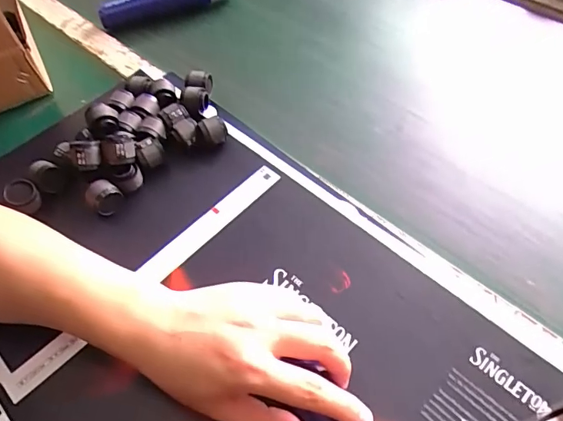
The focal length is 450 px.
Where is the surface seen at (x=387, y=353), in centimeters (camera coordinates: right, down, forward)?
(8.3, 11.1, 35.3)

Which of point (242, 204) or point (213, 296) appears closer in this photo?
point (213, 296)

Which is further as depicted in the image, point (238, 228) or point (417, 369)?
point (238, 228)

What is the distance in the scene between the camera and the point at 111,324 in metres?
0.311

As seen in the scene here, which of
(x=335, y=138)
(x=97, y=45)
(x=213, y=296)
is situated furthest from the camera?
(x=97, y=45)

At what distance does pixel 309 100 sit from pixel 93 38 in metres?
0.307

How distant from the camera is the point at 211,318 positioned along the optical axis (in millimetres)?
298

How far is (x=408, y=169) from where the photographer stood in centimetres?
47.0

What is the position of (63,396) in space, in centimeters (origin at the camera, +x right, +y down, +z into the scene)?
(-16.7, 14.3, 34.7)

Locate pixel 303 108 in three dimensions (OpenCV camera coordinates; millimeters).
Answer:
(25, -118, 522)

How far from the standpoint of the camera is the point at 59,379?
35.5 centimetres

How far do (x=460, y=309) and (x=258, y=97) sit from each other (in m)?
0.321

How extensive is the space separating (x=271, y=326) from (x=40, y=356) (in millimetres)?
205

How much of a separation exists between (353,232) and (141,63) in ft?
1.153

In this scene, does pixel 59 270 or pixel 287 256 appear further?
pixel 287 256

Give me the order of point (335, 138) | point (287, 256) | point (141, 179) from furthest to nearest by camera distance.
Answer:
point (335, 138) > point (141, 179) > point (287, 256)

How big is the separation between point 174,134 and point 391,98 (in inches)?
10.23

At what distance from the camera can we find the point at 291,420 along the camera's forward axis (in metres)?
0.297

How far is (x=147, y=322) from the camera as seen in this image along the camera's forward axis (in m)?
0.305

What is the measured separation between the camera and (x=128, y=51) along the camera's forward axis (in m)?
0.584

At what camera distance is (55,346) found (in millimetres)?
370

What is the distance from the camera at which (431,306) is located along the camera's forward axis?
372mm

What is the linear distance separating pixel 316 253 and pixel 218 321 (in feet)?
0.423
